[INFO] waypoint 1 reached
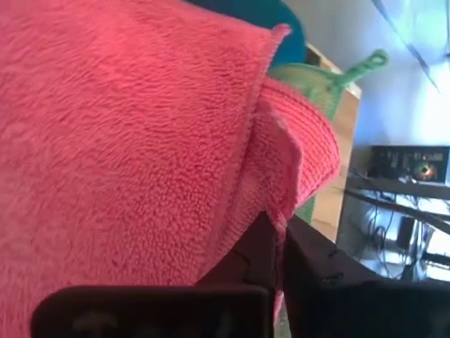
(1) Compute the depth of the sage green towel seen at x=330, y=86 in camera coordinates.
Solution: 173mm.
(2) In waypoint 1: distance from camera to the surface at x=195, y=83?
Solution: 113mm.
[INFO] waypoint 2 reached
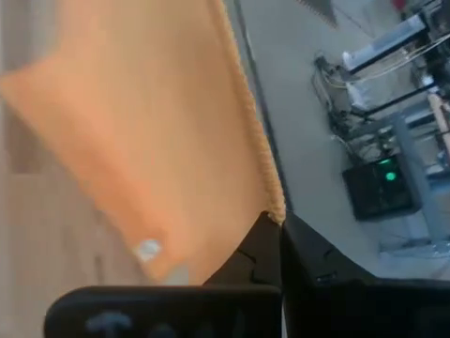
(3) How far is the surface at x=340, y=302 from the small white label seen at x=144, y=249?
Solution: 364mm.
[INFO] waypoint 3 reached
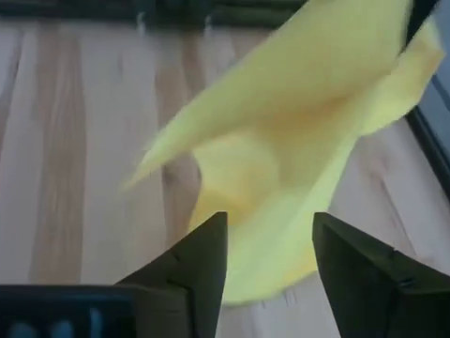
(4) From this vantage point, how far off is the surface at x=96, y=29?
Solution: 487mm.
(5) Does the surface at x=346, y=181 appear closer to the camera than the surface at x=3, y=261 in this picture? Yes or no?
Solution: No.
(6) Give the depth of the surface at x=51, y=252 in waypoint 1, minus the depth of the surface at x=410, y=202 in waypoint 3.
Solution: -303mm.
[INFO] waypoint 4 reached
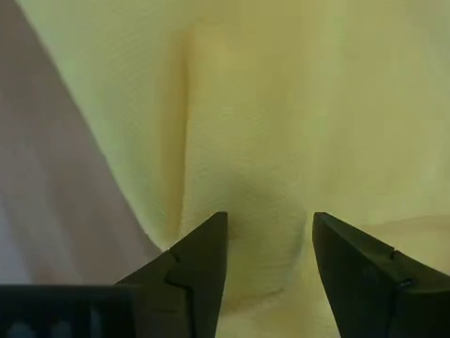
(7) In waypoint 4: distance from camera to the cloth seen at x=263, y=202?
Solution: 124mm.
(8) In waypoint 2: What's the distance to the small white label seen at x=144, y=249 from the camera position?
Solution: 384mm.
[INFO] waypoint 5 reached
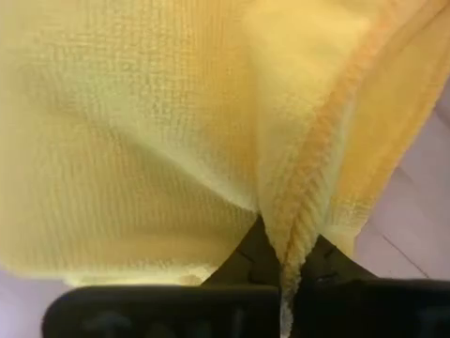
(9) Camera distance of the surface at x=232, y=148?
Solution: 109mm.
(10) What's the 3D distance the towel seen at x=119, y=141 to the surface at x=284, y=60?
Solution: 65mm.
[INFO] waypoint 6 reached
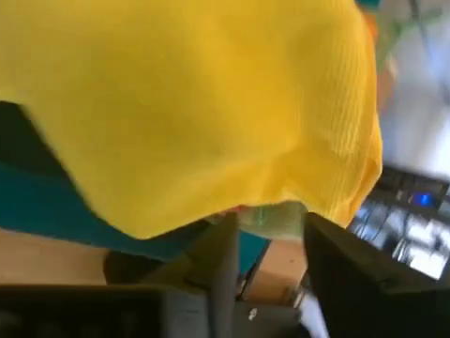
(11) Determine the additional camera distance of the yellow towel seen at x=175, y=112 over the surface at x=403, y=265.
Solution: 50mm.
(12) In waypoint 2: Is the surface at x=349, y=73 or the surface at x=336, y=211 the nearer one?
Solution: The surface at x=336, y=211.
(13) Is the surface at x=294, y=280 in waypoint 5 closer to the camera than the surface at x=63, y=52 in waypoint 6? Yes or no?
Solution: Yes.
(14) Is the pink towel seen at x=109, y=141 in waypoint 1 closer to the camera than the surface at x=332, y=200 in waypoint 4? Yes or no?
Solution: Yes.
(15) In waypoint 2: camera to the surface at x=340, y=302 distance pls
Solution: 48mm.
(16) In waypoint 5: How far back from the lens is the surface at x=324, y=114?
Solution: 99mm.
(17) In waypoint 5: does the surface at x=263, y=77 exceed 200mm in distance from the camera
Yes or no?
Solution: No.
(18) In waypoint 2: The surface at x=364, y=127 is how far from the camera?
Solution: 2993mm.
